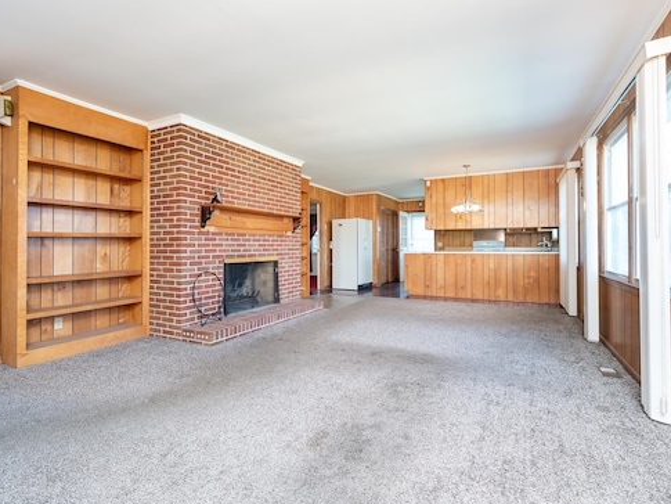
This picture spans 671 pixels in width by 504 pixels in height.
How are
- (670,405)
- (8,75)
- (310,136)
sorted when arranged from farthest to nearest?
(310,136) → (8,75) → (670,405)

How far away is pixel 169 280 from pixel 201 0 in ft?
9.00

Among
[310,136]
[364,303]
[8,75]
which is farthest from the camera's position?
[364,303]

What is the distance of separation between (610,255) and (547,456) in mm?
2933

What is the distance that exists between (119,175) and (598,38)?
4.19 m

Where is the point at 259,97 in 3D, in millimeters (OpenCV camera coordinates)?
(-704, -1420, 3387)

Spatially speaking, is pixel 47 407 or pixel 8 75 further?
pixel 8 75

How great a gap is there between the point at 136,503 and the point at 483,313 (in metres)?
4.99

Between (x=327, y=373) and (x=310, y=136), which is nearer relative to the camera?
(x=327, y=373)

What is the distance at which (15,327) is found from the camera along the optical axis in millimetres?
2978

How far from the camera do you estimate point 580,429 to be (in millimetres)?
2091

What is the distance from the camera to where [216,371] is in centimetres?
294

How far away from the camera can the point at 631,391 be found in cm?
263

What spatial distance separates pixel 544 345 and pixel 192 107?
4149 mm

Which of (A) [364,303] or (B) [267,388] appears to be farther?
(A) [364,303]

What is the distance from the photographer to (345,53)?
2.64 meters

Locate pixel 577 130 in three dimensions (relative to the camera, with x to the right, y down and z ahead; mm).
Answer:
(2915, -1473, 4662)

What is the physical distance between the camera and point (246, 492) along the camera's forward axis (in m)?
1.51

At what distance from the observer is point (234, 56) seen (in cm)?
265

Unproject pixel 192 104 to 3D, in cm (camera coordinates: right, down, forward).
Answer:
(-139, -143, 355)

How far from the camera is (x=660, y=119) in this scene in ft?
6.97

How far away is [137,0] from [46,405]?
2.46 m

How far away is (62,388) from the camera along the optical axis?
8.41ft
